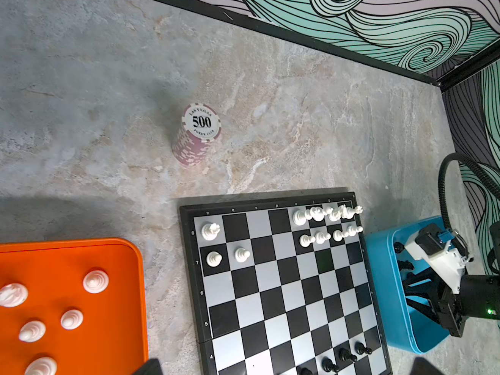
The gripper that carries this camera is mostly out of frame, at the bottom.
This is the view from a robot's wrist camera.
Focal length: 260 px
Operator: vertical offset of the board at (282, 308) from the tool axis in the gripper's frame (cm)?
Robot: Down: 15.2cm
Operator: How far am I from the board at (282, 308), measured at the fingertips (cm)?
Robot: Approximately 24.1cm
